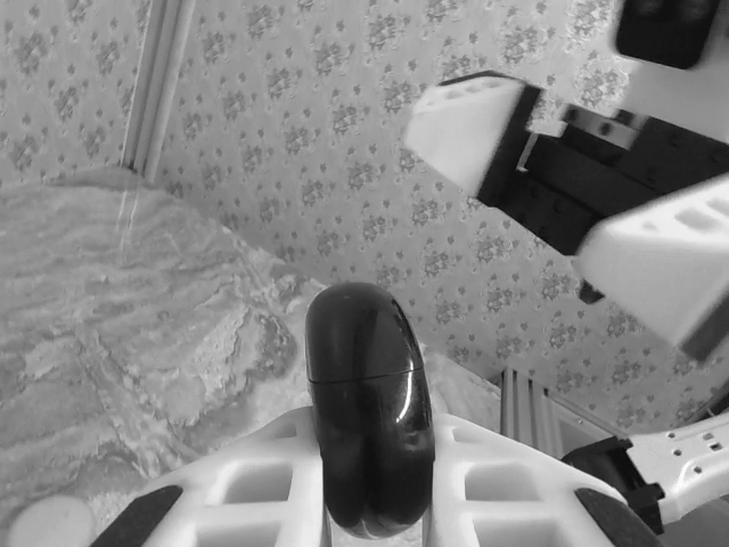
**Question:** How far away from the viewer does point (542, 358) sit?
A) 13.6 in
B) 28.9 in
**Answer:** B)

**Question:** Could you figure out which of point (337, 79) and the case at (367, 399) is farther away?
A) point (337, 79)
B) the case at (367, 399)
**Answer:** A)

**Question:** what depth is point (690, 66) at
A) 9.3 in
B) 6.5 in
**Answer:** B)

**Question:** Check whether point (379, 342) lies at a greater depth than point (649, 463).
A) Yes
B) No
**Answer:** B)

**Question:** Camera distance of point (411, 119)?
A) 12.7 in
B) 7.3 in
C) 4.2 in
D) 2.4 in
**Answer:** B)

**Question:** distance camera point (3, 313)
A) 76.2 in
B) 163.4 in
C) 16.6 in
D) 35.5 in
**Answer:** C)

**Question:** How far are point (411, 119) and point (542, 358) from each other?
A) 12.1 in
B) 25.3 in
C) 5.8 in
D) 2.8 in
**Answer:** B)

